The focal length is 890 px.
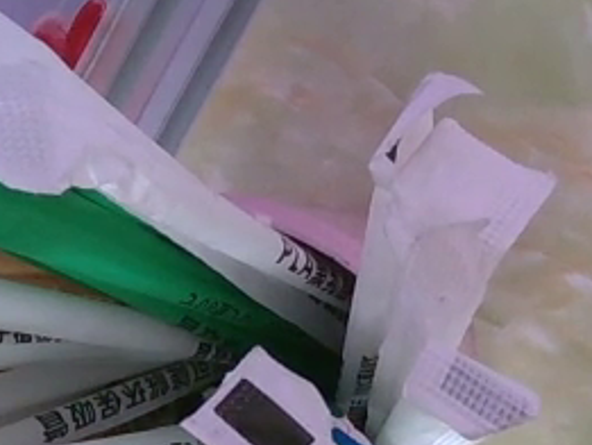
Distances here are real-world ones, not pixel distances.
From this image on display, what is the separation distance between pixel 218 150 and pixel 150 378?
14.5 cm

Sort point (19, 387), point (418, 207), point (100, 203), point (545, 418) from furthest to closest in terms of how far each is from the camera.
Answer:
point (545, 418) > point (19, 387) > point (100, 203) > point (418, 207)

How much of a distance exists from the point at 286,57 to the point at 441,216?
23.1 cm

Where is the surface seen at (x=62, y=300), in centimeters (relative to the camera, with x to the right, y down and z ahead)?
(-3.7, 1.3, 14.6)

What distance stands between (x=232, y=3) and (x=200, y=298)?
192 millimetres

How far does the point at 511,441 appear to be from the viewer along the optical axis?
299 millimetres

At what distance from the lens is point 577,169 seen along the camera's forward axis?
0.296 meters

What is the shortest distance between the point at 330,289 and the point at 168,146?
0.182 meters

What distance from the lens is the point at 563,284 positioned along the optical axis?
29.6 cm

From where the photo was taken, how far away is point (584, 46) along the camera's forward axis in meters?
0.297

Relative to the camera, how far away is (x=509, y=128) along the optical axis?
0.990ft

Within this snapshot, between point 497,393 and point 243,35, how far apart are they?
24.6 cm

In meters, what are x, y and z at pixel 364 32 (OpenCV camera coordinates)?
(0.024, -0.065, 0.313)

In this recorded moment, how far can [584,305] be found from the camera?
29.5 centimetres

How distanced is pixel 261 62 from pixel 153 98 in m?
0.042

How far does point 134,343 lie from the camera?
16.7 cm

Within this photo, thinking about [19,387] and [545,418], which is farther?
[545,418]

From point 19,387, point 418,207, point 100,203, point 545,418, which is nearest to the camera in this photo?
point 418,207

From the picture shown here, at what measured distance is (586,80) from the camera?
29.6 centimetres

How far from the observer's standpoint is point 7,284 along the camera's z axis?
13.5 centimetres

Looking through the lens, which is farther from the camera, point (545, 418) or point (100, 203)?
point (545, 418)

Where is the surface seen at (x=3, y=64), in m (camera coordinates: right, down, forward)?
(-0.030, -0.016, 0.099)

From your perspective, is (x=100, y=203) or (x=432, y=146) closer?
(x=432, y=146)
